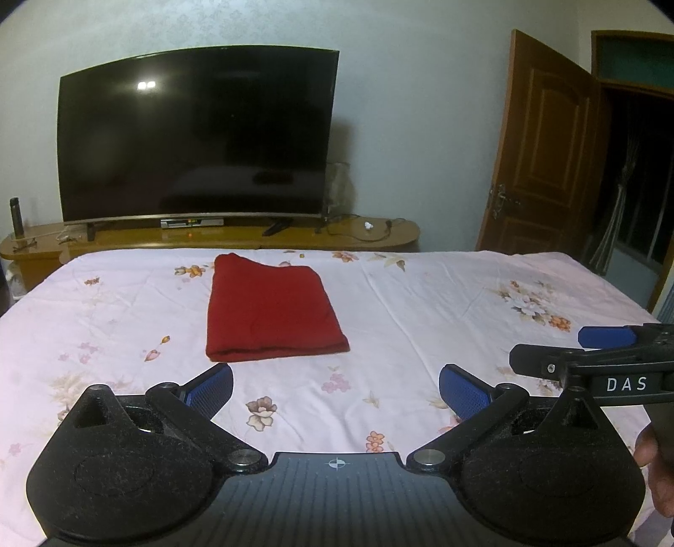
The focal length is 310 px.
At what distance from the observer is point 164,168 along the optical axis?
1.01 meters

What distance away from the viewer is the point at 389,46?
113.4 cm

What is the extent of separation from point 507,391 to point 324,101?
1.18 meters

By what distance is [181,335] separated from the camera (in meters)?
0.51

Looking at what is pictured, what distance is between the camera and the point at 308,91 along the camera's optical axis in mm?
987

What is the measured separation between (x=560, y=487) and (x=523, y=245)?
1.96 m

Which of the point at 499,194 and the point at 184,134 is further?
the point at 499,194

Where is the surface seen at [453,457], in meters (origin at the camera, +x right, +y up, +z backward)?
(0.028, -0.037, -0.062)

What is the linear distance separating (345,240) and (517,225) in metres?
1.08

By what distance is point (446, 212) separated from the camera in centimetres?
163.1

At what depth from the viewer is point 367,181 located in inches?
57.93

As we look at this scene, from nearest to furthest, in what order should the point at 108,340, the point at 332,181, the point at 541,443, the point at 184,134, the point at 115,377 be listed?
the point at 541,443
the point at 115,377
the point at 108,340
the point at 184,134
the point at 332,181

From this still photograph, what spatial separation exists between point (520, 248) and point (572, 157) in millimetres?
682

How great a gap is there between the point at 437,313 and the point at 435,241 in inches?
45.54

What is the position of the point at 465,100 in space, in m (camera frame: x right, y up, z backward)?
(0.684, 0.973, -1.312)

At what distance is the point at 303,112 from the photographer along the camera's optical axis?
102.8 cm

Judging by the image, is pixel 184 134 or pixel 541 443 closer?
pixel 541 443

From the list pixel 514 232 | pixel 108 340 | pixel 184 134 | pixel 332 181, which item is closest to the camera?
pixel 108 340

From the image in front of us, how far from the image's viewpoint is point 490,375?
0.51m

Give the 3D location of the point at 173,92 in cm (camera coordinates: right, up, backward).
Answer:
(-56.2, 71.0, -87.4)

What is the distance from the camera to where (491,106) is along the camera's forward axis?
52.69 inches

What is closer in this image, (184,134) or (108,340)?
(108,340)

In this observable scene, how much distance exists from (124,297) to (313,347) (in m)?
0.42
